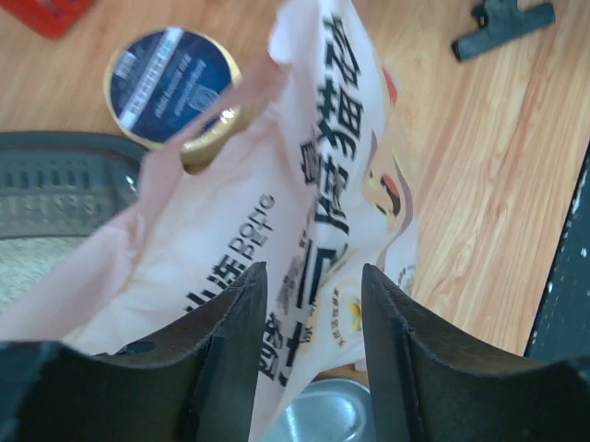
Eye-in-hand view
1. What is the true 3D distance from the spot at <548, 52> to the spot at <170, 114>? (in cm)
Roughly 34.1 cm.
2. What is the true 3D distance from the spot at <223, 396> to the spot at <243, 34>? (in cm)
Roughly 34.6 cm.
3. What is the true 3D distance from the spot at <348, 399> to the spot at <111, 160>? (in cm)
Roughly 24.4 cm.
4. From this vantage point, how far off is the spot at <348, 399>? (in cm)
Roughly 30.5 cm.
